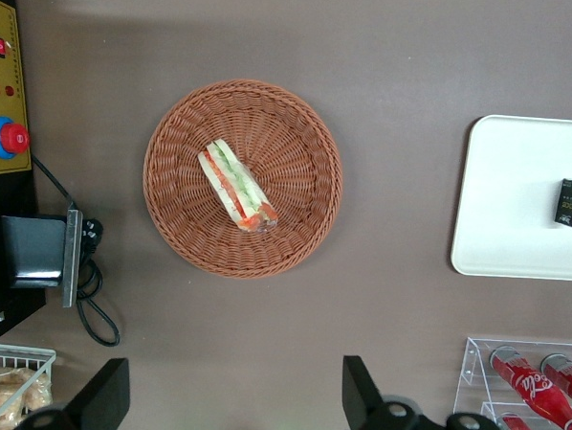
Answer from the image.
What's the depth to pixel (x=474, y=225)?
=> About 611 millimetres
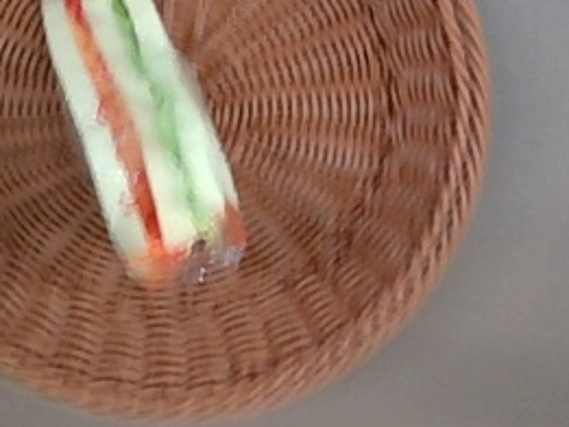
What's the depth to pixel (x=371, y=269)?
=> About 414 millimetres
